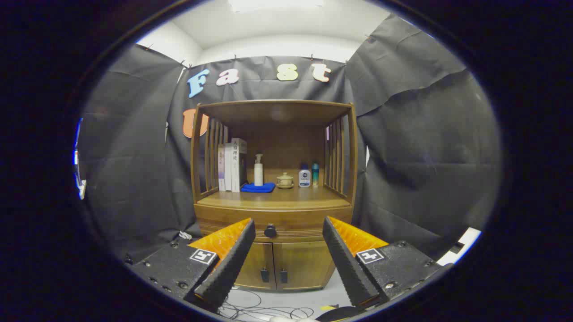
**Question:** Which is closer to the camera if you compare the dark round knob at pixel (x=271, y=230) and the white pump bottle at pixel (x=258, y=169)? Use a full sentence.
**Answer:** From the camera's viewpoint, the closer of the dark round knob at pixel (x=271, y=230) and the white pump bottle at pixel (x=258, y=169) is the dark round knob.

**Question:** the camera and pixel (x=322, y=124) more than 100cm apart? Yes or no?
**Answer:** No.

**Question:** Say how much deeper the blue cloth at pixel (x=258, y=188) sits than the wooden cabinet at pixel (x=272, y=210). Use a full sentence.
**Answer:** How much farther the blue cloth at pixel (x=258, y=188) is than the wooden cabinet at pixel (x=272, y=210) from the camera: 20.1cm.

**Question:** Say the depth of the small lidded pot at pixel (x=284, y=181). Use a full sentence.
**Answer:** Looking through the camera, the small lidded pot at pixel (x=284, y=181) is about 69.0cm away.

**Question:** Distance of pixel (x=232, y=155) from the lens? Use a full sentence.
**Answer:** Seen from the camera, pixel (x=232, y=155) lies at a depth of 59.5cm.

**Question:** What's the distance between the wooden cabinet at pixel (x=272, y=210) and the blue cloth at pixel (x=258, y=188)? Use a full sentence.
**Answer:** The vector from the wooden cabinet at pixel (x=272, y=210) to the blue cloth at pixel (x=258, y=188) has a length of 22.2cm.

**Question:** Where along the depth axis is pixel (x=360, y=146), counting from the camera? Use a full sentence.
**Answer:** Looking through the camera, pixel (x=360, y=146) is about 104.6cm away.

